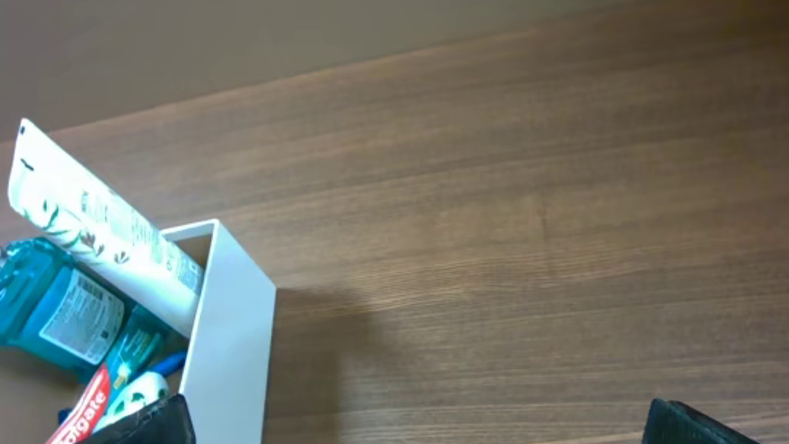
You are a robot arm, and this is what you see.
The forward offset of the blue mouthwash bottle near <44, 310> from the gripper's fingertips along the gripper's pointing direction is 20.2 cm.
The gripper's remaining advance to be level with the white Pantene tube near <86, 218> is 18.2 cm.
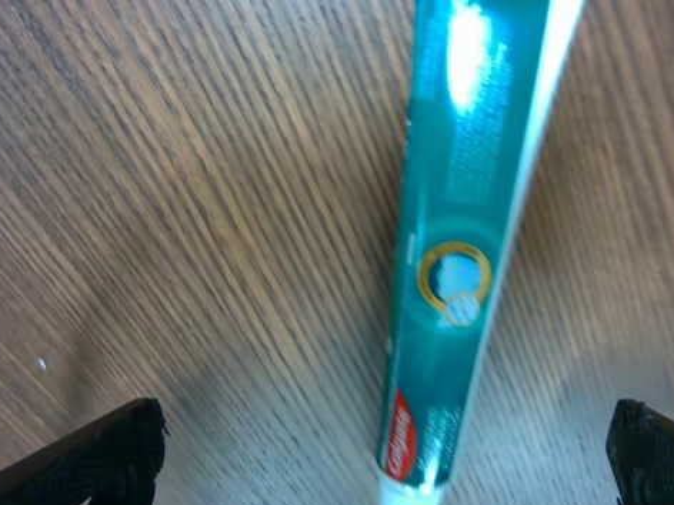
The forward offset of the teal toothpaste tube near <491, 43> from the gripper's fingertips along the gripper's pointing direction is 2.0 cm.
